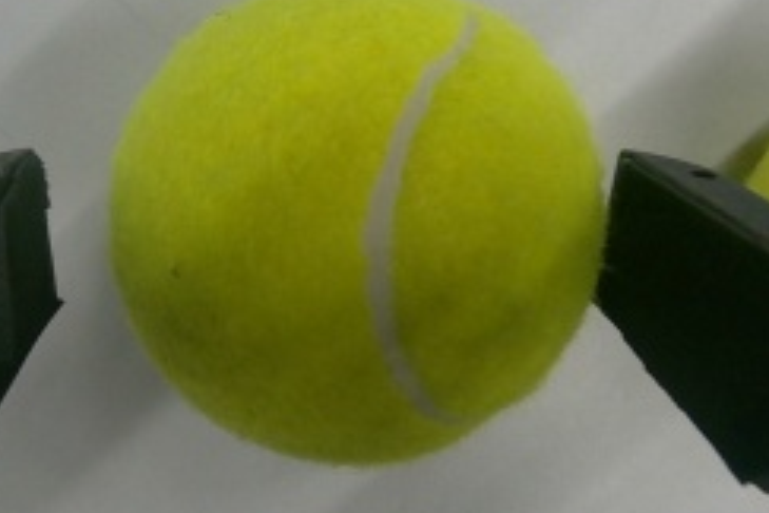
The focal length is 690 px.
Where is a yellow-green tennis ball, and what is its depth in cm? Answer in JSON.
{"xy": [356, 191], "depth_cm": 7.1}
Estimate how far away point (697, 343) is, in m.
0.08
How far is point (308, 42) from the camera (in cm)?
7.5
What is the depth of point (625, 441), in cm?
15.9
